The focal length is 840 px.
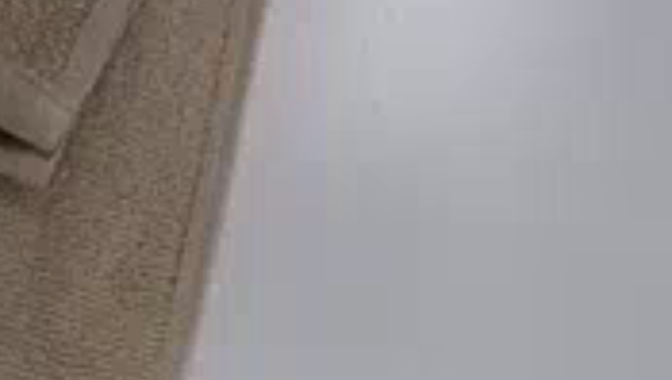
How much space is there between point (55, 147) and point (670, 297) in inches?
9.28

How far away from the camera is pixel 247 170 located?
24.7 centimetres

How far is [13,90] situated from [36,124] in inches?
0.40

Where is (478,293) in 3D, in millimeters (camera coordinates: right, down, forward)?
(44, 33, 286)

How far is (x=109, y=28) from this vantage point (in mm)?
216

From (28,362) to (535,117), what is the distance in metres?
0.202

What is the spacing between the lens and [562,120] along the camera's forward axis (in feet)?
1.065

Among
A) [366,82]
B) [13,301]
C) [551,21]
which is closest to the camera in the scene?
[13,301]

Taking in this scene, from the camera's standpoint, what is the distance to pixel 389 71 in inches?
11.23

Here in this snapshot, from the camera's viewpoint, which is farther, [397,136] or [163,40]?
[397,136]

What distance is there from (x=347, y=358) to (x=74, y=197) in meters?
0.095

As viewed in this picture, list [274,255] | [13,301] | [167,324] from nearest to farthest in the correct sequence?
[13,301] < [167,324] < [274,255]

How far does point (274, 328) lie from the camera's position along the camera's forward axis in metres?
0.242

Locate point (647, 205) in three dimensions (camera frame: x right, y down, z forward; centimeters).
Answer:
(11.2, 0.5, 33.8)

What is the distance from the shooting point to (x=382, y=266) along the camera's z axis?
267mm

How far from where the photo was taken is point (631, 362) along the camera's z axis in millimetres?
315

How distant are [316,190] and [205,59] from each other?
53mm

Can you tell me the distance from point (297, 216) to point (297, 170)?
14mm

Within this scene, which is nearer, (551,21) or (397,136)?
(397,136)

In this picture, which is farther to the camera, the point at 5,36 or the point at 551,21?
the point at 551,21

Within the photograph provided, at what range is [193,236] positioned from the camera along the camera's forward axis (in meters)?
0.226

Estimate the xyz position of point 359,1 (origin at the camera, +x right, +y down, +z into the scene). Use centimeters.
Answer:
(0.7, -6.4, 28.4)

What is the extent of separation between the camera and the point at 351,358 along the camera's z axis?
0.254 m
